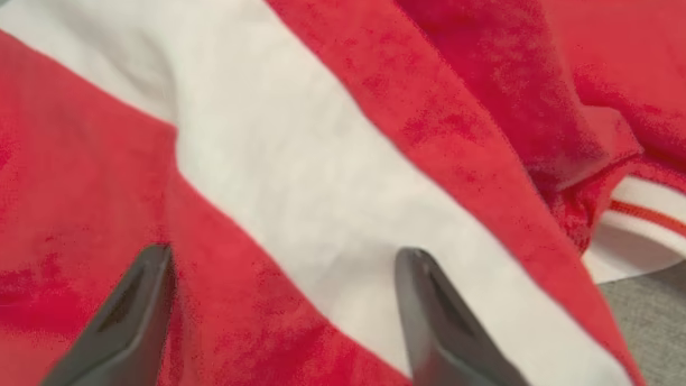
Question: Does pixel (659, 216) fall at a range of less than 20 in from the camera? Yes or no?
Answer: yes

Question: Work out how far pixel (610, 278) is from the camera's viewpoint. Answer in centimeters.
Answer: 18.0 cm

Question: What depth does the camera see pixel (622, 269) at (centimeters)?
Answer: 18.2 cm

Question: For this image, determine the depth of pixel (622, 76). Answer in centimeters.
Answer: 17.5 cm

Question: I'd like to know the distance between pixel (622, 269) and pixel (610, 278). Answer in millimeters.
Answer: 5 mm

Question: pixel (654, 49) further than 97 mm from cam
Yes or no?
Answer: yes

